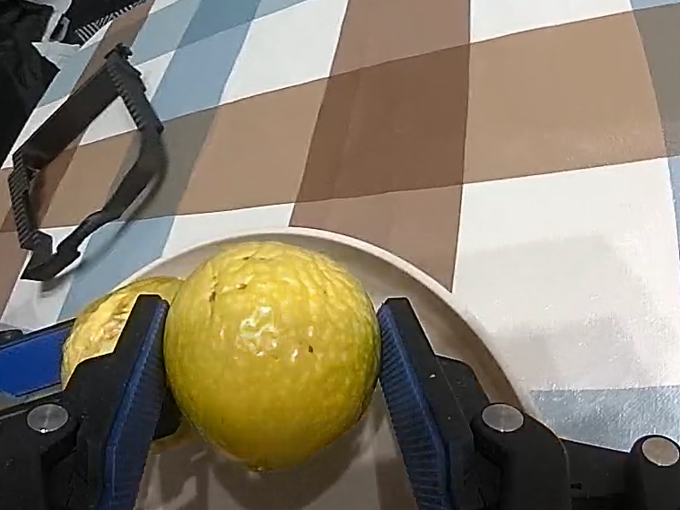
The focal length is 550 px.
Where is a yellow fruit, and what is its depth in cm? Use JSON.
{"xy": [274, 346], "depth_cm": 10.0}
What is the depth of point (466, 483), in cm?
6.5
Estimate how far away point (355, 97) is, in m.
0.225
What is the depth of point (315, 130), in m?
0.227
